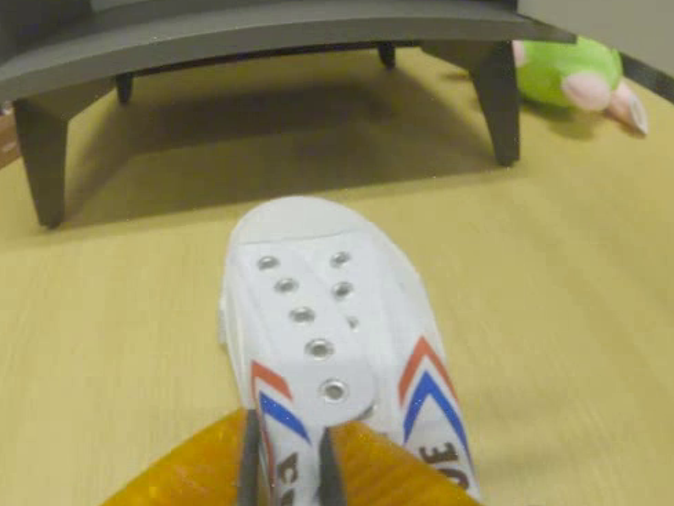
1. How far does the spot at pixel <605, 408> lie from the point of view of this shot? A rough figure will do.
~0.17 m.
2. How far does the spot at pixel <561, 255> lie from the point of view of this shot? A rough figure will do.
~0.26 m.
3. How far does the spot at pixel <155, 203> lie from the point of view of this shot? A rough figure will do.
~0.30 m.
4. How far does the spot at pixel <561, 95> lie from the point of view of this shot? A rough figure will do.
~0.37 m.
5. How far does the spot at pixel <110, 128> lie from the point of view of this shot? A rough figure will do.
~0.41 m.
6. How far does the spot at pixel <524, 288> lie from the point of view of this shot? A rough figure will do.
~0.24 m.
